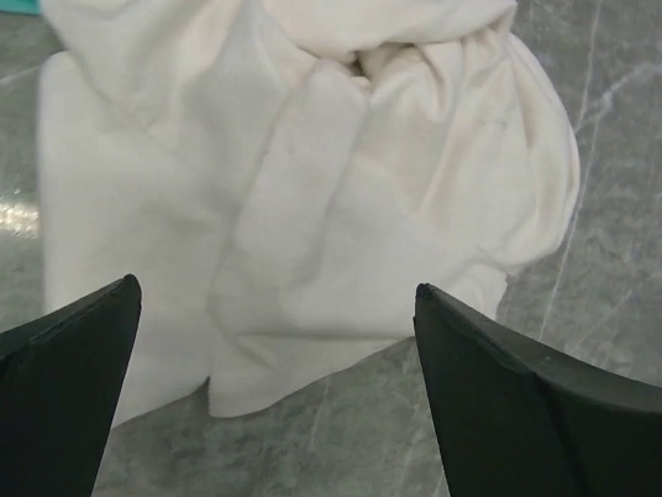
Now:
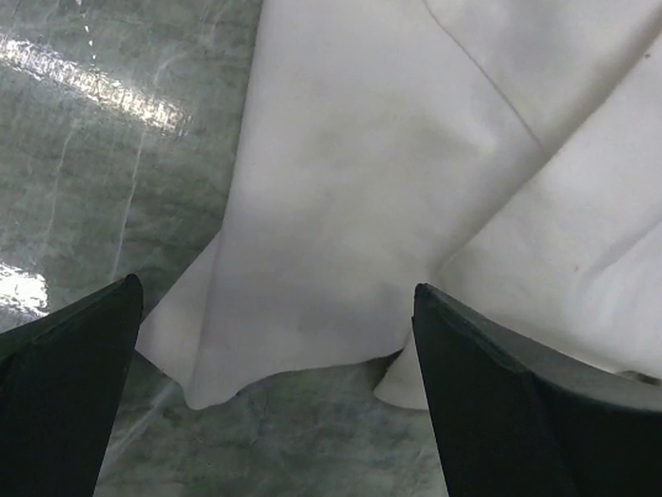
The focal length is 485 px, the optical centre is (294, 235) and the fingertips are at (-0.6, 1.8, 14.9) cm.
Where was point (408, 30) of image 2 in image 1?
[144, 160]
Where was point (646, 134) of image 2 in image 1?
[284, 197]
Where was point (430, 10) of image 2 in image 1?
[157, 143]
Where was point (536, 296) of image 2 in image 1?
[264, 313]
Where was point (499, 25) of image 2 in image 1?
[202, 143]
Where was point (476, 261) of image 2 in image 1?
[220, 301]
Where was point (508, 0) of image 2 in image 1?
[202, 126]
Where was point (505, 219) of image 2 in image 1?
[227, 269]
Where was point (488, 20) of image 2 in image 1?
[195, 141]
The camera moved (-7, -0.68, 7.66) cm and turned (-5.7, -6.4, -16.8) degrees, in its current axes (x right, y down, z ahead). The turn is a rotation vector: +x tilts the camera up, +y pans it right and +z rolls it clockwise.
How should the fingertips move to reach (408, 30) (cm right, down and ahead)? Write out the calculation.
In image 1: (144, 160)
Lens distortion: small
Corrected for the turn = (144, 160) rotated by (5.7, 6.4, 16.8) degrees = (233, 80)
Parallax in x = 233 - 408 = -175 px
Pixels from centre = 233 - 294 = -61 px
Depth = (focal length * move right - pixels from centre * move ahead) / parallax = (485 * (-7) - (-61) * 7.66) / (-175) = (-3395 - (-467.26)) / (-175) = -2927.74 / (-175) = 16.7 cm
Right of the camera = (x - centre x) * depth / focal length = (408 - 294) * 16.7 / 485 = 3.9 cm
Down from the camera = (y - centre y) * depth / focal length = (30 - 235) * 16.7 / 485 = -7.1 cm
Offset = (right, down, depth) - fingertips = (3.9, -7.1, 16.7) - (-0.6, 1.8, 14.9) = (4.5, -8.9, 1.8) cm
Would closing now pinch that exact spot? no
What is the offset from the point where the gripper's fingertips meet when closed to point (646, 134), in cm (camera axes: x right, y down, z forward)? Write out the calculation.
In image 1: (284, 197)
Lens distortion: small
Corrected for the turn = (284, 197) rotated by (5.7, 6.4, 16.8) degrees = (357, 155)
Parallax in x = 357 - 646 = -289 px
Pixels from centre = 357 - 294 = 63 px
Depth = (focal length * move right - pixels from centre * move ahead) / parallax = (485 * (-7) - 63 * 7.66) / (-289) = (-3395 - 482.58) / (-289) = -3877.58 / (-289) = 13.4 cm
Right of the camera ≈ 9.9 cm
Down from the camera ≈ -2.8 cm
Offset = (right, down, depth) - fingertips = (9.9, -2.8, 13.4) - (-0.6, 1.8, 14.9) = (10.5, -4.6, -1.5) cm
Would closing now pinch that exact spot? no
